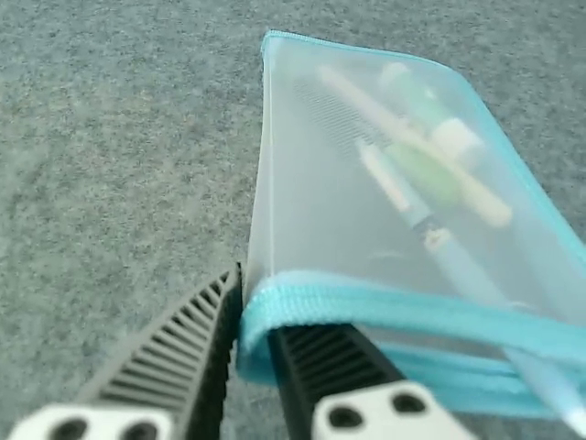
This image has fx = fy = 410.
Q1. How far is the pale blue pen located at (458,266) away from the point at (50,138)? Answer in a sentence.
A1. The actual distance between the pale blue pen located at (458,266) and the point at (50,138) is close to 22.0 cm.

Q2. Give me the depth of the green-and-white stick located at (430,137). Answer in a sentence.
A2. The green-and-white stick located at (430,137) lies at roughly 22.5 cm from the camera.

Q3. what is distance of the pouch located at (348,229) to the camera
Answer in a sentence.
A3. The depth at the pouch located at (348,229) is 19.9 cm.

